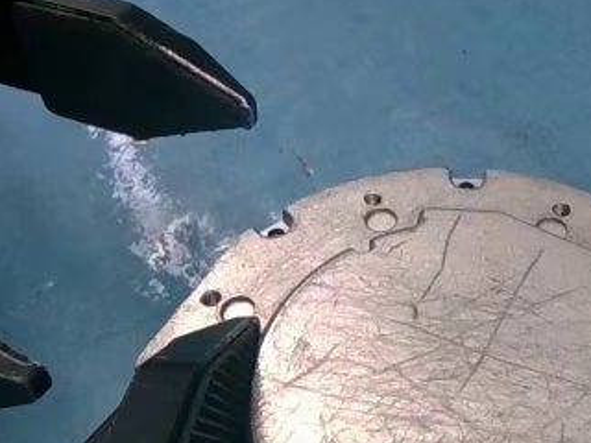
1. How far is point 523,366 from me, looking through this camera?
The camera is 3.6 inches from point 523,366.
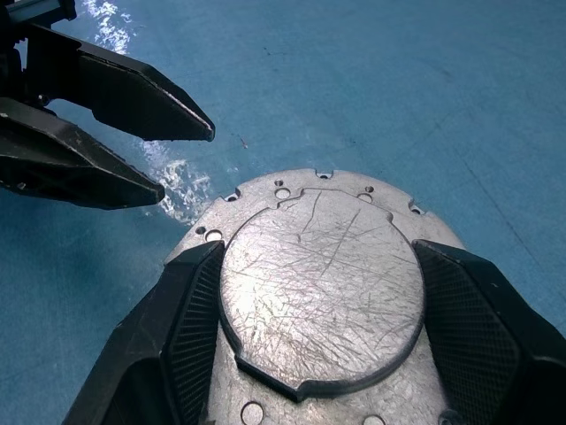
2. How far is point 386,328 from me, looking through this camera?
The camera is 3.3 inches from point 386,328.
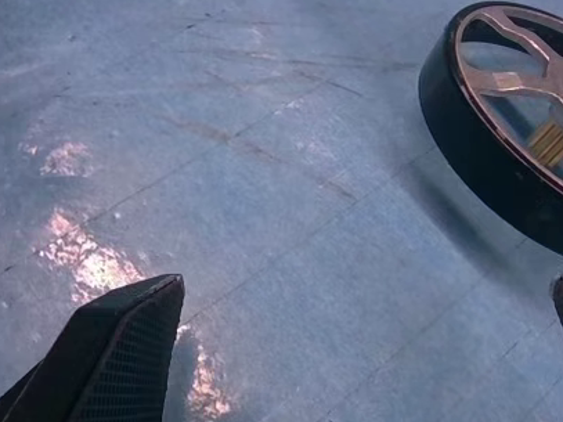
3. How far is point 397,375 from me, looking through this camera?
The camera is 5.2 inches from point 397,375.
